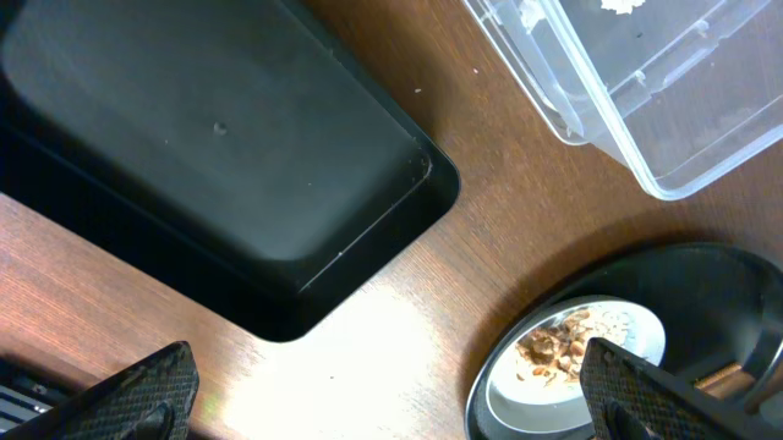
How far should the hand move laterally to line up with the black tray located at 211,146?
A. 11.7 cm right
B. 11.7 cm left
B
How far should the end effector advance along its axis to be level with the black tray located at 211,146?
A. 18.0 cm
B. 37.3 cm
A
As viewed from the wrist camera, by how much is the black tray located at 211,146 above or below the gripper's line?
0.4 cm up
